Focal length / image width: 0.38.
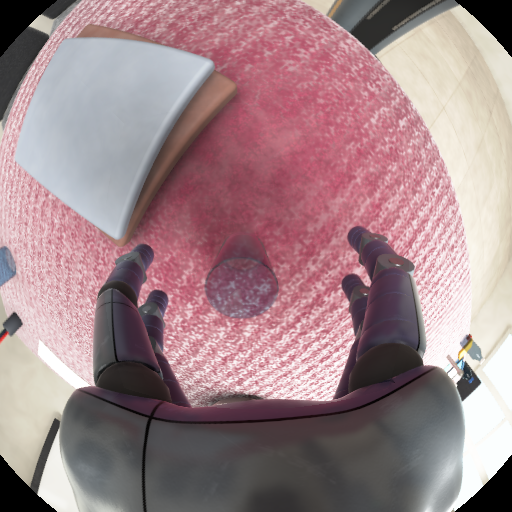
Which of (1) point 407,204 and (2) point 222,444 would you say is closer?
(2) point 222,444

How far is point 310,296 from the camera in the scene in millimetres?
304

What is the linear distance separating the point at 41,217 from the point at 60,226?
0.247 ft

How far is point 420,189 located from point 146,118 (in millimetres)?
406

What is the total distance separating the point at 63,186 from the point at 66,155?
0.140 ft

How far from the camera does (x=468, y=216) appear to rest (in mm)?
1032

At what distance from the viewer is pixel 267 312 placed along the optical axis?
0.31 meters

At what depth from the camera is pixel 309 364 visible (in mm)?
386

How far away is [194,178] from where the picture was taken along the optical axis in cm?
22.4

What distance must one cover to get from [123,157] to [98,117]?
0.07m

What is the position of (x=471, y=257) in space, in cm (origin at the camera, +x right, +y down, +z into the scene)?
(243.3, 1.7, 122.6)

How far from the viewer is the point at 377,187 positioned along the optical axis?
236mm

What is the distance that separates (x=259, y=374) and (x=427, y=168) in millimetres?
539

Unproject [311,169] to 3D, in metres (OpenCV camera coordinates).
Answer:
(0.071, -0.111, 0.226)

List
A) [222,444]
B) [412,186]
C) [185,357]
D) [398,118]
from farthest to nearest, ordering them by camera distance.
1. [185,357]
2. [412,186]
3. [398,118]
4. [222,444]

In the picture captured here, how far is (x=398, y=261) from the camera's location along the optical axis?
7.8 centimetres

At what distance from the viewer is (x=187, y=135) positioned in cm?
17.8

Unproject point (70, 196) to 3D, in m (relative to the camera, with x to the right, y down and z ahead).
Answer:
(-0.247, -0.079, 0.167)

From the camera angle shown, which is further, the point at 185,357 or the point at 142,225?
the point at 185,357

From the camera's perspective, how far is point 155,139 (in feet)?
0.52

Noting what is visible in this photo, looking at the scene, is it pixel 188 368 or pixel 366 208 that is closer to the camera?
pixel 366 208

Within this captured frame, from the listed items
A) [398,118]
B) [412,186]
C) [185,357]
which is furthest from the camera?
[185,357]

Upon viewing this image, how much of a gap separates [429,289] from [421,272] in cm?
8.0
